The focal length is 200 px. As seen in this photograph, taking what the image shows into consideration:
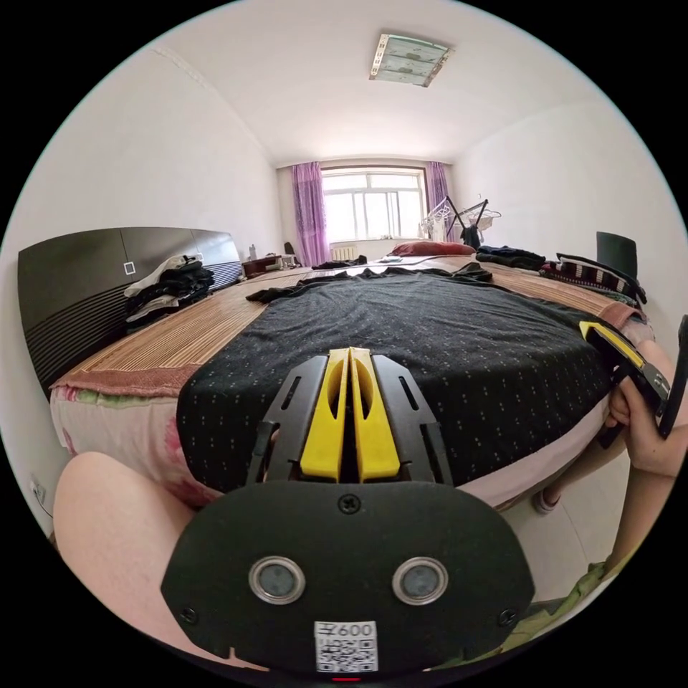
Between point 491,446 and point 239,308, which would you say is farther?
point 239,308

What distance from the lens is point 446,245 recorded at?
1351 mm

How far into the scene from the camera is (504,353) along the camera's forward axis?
158mm

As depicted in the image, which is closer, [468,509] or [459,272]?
[468,509]

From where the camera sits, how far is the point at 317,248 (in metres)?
3.381

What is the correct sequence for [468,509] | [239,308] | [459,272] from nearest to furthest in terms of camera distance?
[468,509], [239,308], [459,272]

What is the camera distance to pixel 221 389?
14.5 cm

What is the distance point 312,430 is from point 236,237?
95.89 inches

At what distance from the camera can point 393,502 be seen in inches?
1.79

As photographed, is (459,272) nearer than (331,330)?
No

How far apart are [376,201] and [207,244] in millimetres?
3307

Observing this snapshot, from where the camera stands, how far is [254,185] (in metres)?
2.088

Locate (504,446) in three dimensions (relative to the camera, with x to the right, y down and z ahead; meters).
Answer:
(0.122, 0.075, 0.116)

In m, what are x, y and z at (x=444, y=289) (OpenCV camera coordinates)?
(0.226, -0.139, 0.423)

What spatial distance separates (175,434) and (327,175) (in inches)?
175.81

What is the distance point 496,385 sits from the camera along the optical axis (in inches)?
5.32

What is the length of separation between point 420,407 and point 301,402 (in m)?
0.052

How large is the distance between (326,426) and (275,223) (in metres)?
3.801

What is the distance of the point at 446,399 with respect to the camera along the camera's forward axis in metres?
0.135

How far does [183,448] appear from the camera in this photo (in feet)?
0.409

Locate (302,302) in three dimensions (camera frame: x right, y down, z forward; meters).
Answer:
(-0.095, -0.100, 0.420)

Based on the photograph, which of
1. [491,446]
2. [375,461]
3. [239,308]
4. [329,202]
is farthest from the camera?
[329,202]

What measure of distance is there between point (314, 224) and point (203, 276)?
3149mm
